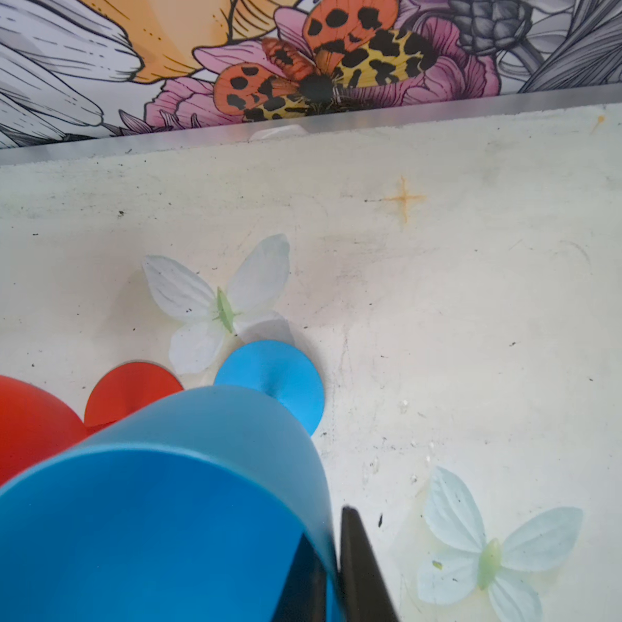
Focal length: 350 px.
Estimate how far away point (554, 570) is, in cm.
23.2
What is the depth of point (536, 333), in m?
0.24
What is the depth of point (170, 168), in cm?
25.0
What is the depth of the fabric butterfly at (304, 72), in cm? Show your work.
Real size ≈ 12.6 cm
Edges: (228, 113), (393, 25)
Apparent size = √((393 - 228)² + (113 - 25)²) = 187 px
Depth = focal length × real size / apparent size = 350 × 12.6 / 187 = 23.6 cm
